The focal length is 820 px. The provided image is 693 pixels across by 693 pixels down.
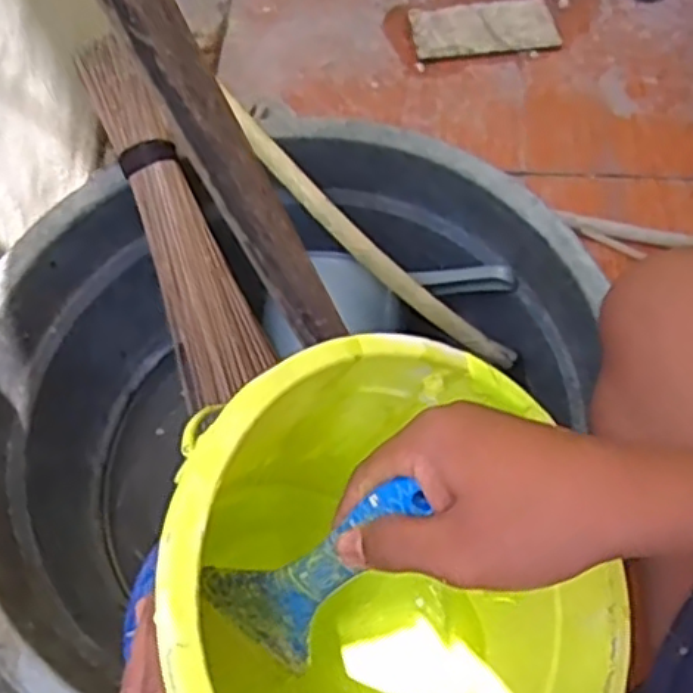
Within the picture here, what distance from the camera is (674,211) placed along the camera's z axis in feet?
3.244

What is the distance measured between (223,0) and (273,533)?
89.2 centimetres

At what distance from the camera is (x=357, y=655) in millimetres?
494

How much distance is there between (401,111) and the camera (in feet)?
3.579

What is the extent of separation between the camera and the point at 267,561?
21.29 inches

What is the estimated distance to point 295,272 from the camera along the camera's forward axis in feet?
1.357

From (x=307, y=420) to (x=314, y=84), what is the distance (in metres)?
0.769

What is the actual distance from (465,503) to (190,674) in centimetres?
11.7

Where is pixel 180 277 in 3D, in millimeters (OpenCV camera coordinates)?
(-137, -57, 699)

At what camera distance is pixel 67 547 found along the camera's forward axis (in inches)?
27.54

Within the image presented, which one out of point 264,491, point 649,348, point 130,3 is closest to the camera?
point 130,3

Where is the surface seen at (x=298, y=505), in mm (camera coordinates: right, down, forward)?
(-31, 105, 548)

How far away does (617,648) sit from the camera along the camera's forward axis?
38.3cm

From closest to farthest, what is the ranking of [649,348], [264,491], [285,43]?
1. [649,348]
2. [264,491]
3. [285,43]

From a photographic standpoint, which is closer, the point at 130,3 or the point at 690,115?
the point at 130,3

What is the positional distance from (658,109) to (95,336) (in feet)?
2.567

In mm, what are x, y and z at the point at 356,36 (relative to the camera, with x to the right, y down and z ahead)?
(15, -440, 1174)

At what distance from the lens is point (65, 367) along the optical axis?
2.448 feet

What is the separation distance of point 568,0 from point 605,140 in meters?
0.294

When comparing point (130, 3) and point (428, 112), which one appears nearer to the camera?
point (130, 3)

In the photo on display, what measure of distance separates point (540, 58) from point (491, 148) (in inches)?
7.59

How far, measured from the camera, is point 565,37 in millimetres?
1156
